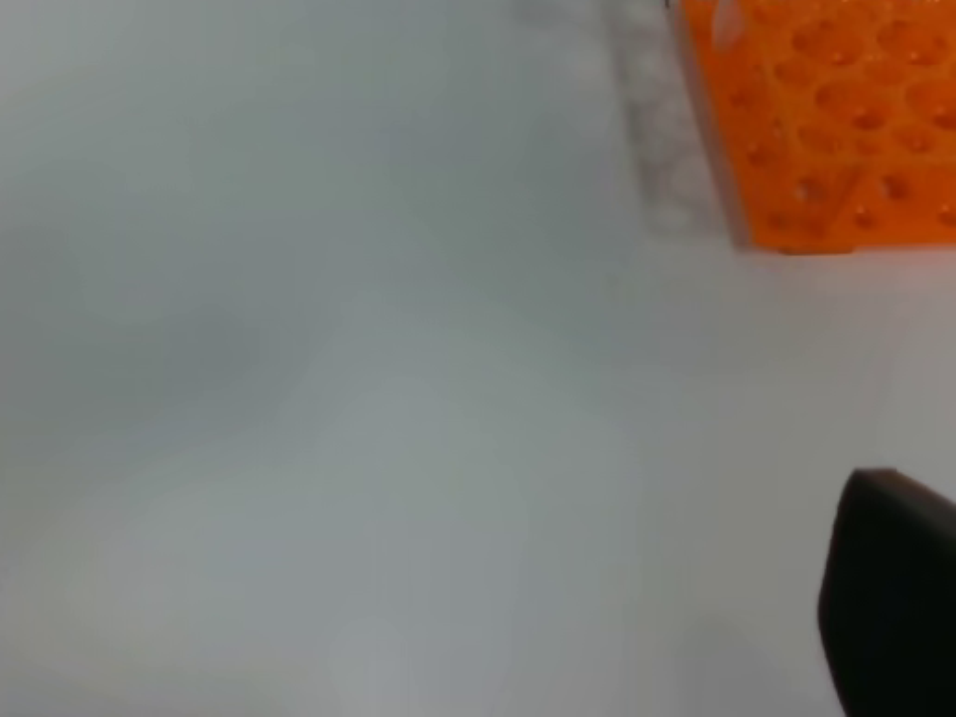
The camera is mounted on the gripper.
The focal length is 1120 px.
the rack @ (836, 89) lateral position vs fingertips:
right: 7.7 in
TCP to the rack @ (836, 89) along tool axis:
14.6 in
